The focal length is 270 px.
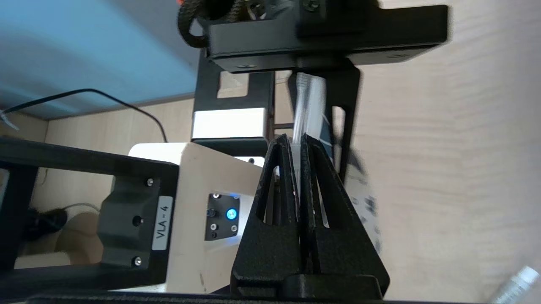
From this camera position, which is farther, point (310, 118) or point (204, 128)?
point (204, 128)

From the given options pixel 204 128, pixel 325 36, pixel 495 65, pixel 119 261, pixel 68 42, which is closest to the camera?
pixel 325 36

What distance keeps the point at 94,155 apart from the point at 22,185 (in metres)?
0.051

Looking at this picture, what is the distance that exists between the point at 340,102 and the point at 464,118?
18.8cm

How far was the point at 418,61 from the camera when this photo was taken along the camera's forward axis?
0.302 meters

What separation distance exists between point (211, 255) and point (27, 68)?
1.529 m

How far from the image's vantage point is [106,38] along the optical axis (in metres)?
1.016

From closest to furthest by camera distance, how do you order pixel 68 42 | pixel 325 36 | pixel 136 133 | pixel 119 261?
pixel 325 36, pixel 119 261, pixel 68 42, pixel 136 133

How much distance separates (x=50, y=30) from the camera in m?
0.985

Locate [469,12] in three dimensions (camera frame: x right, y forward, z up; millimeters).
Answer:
(223, 299, 155)

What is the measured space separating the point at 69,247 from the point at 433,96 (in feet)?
6.193

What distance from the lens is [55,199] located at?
5.840 ft

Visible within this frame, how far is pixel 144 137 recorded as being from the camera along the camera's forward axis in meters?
1.616

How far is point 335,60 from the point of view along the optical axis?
0.153m

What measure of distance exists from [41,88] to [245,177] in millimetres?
1634

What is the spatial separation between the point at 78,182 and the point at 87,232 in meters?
0.418

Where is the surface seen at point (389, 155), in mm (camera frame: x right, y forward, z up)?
(125, 284, -4)

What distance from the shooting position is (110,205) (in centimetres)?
21.3

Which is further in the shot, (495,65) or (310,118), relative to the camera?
(495,65)

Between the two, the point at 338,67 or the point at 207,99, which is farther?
the point at 207,99

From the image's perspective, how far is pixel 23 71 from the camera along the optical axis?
1.280 meters

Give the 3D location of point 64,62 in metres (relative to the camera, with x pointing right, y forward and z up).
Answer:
(-0.907, 1.187, 0.392)

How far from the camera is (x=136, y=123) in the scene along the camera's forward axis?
1.678 meters
